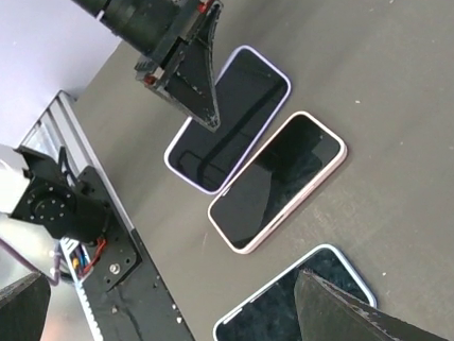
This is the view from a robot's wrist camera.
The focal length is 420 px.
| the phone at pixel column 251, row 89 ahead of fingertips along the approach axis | 33.8 centimeters |
